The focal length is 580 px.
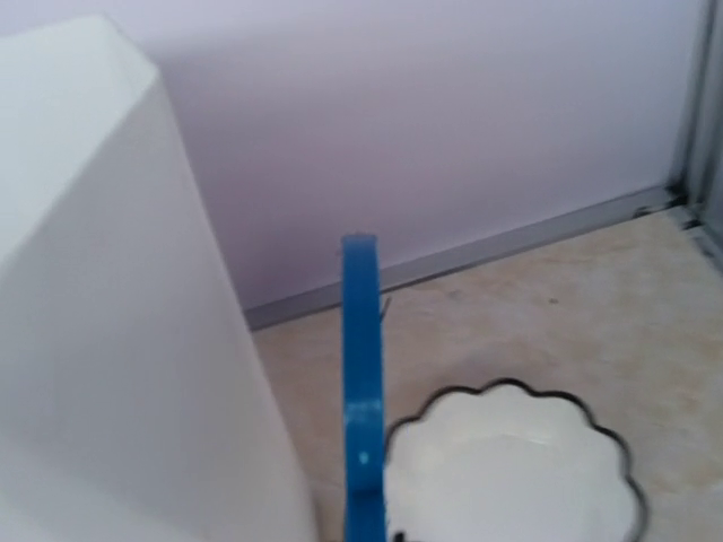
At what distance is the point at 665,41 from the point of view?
0.392 m

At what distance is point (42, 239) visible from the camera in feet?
0.306

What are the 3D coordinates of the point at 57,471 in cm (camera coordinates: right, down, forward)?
(-5.6, 3.8, 9.8)

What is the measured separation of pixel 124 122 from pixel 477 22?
0.305m

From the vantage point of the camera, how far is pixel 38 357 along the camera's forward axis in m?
0.093

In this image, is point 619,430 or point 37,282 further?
point 619,430

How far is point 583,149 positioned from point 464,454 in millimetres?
268

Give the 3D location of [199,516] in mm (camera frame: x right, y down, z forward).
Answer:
(-45, 71, 155)

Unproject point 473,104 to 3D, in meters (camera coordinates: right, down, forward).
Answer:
(0.084, -0.119, 0.399)

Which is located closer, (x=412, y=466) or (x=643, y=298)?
(x=412, y=466)

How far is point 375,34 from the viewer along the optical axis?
0.350 meters

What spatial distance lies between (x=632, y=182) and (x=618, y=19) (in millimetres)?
161

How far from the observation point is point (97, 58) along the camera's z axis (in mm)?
191

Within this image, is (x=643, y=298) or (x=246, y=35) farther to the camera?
(x=643, y=298)

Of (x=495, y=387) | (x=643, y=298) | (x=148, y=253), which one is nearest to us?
(x=148, y=253)

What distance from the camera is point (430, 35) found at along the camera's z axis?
35.8 centimetres

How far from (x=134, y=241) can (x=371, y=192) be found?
32.0 centimetres

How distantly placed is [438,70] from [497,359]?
20.2 centimetres

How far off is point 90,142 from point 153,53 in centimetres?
25.1

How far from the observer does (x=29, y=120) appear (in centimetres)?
20.4

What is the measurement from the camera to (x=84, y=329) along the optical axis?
4.12 inches

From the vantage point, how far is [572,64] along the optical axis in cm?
39.2

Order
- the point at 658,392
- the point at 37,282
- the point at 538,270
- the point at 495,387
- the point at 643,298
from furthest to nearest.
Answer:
the point at 538,270, the point at 643,298, the point at 658,392, the point at 495,387, the point at 37,282
